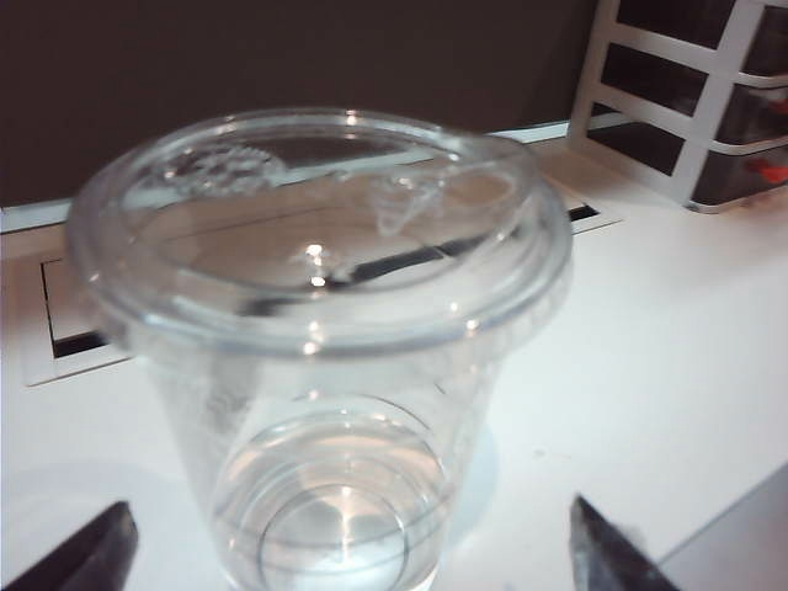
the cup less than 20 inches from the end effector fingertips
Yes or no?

Yes.

